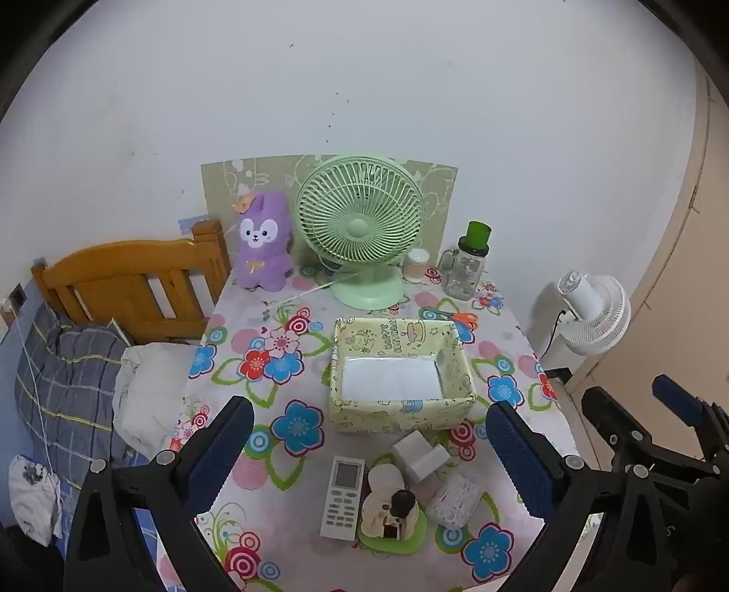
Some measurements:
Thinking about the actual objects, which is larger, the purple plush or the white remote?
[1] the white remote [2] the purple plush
2
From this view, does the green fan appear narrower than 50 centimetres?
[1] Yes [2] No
1
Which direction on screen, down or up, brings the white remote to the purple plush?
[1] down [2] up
2
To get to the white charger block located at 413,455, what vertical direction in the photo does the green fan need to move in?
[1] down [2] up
1
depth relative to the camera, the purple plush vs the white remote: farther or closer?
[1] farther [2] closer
1
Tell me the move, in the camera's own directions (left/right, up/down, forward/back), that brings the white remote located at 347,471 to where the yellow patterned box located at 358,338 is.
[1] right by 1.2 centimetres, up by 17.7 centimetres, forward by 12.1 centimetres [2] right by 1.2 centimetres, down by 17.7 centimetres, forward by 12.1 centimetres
1
